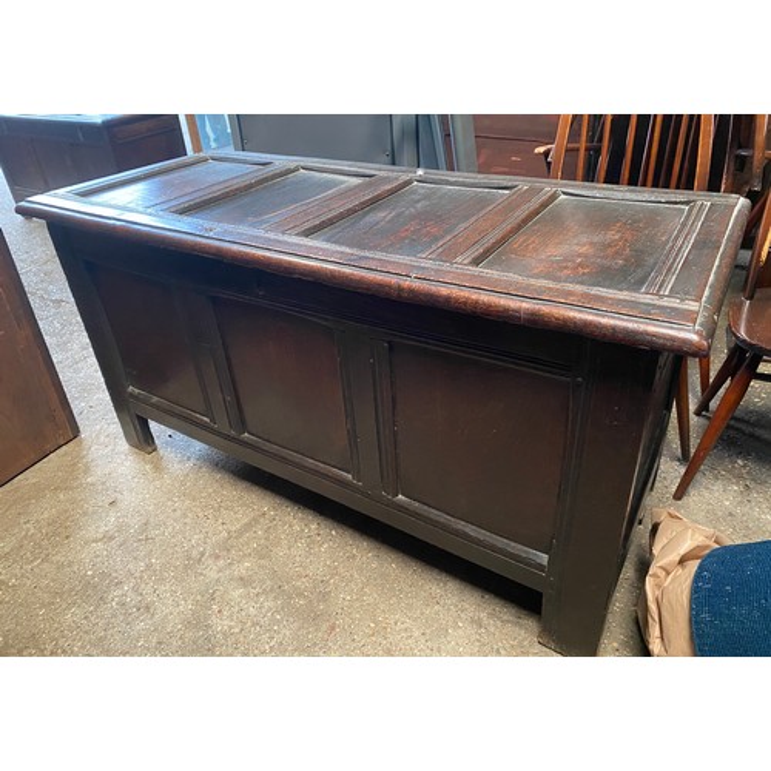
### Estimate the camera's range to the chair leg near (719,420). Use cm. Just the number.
176

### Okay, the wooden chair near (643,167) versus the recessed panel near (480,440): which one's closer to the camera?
recessed panel

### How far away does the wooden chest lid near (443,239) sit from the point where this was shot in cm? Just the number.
143

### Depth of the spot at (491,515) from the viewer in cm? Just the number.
148

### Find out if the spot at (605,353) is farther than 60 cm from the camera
yes

